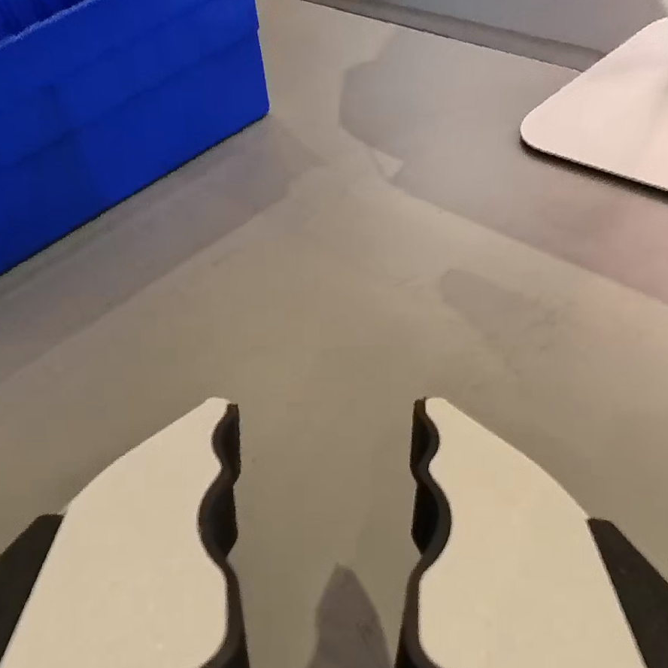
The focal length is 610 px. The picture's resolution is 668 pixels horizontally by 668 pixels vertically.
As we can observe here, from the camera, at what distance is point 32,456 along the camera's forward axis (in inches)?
10.44

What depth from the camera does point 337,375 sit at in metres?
0.267

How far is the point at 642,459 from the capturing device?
21.1 centimetres

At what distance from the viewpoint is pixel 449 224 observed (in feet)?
1.082

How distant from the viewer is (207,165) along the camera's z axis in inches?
16.67

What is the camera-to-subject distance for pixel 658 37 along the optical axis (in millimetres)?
415

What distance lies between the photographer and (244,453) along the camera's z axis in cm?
24.5
